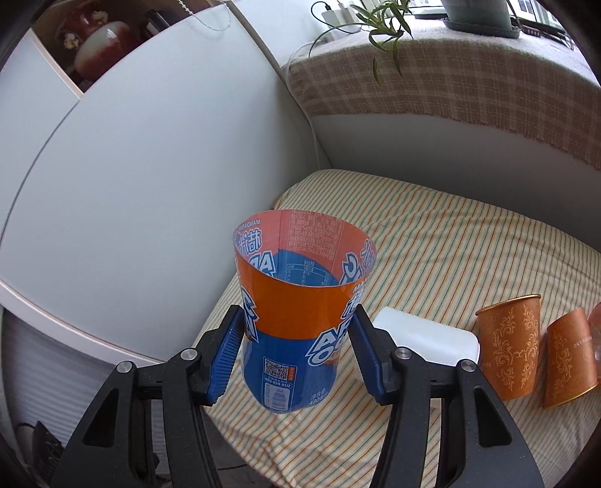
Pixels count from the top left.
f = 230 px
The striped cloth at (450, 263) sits 0.22 meters from the camera.
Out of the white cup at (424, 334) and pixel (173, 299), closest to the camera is the white cup at (424, 334).
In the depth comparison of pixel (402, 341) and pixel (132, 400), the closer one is pixel (132, 400).
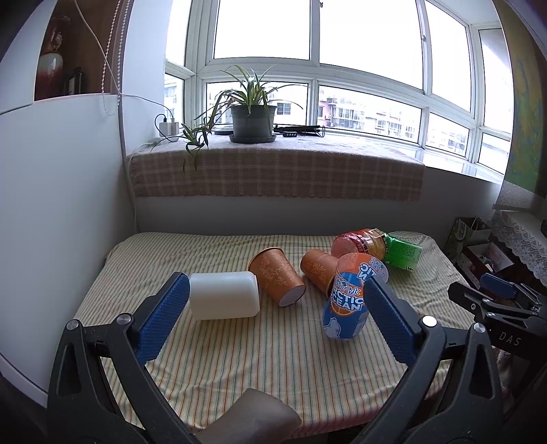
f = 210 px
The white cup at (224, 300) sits 0.26 meters from the camera.
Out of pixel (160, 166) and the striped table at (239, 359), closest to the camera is the striped table at (239, 359).
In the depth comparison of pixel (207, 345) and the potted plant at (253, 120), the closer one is pixel (207, 345).
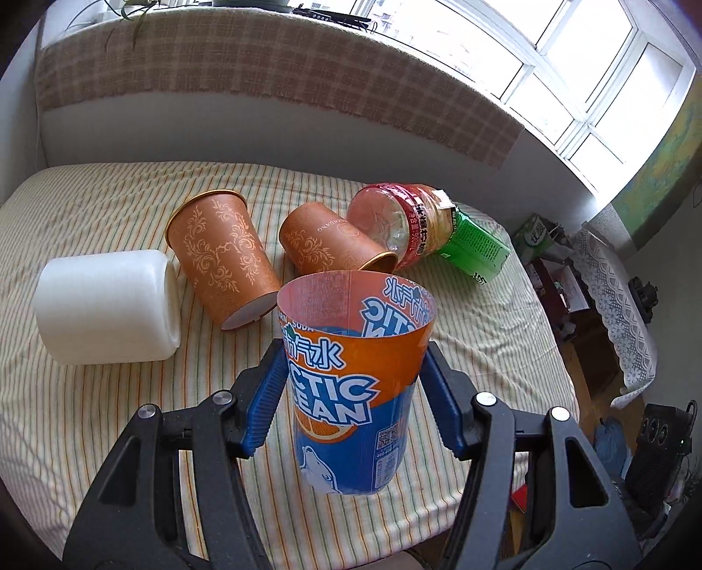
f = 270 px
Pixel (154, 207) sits 0.21 meters from the camera.
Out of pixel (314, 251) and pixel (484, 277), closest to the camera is pixel (314, 251).
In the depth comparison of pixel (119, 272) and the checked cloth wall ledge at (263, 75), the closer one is pixel (119, 272).
